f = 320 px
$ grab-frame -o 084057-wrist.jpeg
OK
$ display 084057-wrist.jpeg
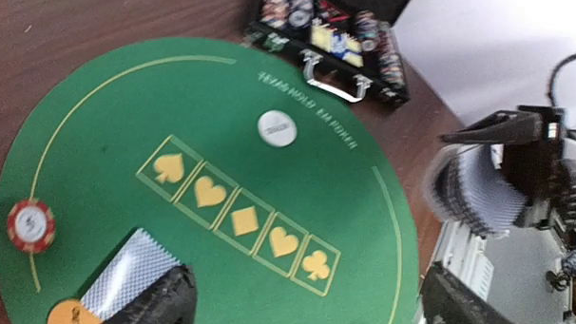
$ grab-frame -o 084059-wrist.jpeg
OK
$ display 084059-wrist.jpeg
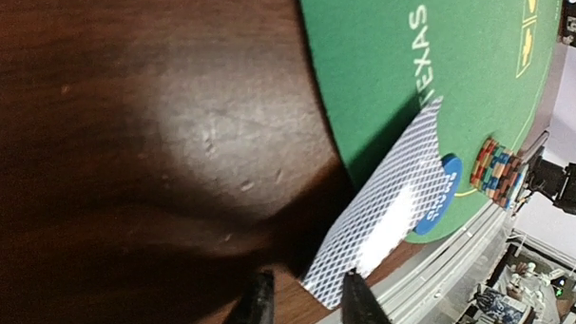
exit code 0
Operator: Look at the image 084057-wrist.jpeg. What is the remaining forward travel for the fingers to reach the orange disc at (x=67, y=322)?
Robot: The orange disc at (x=67, y=322) lies ahead of the gripper tips, along the gripper axis, by 2.0 cm.
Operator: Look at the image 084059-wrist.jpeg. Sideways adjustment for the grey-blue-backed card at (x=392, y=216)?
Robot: Measured left/right from the fingertips, the grey-blue-backed card at (x=392, y=216) sits 3.3 cm right.
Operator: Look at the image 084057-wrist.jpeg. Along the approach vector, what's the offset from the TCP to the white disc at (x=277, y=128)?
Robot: The fingertips would come level with the white disc at (x=277, y=128) after a forward move of 28.1 cm.
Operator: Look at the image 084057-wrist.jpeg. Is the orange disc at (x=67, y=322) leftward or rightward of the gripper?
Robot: To line up with the orange disc at (x=67, y=322), the gripper must shift left.
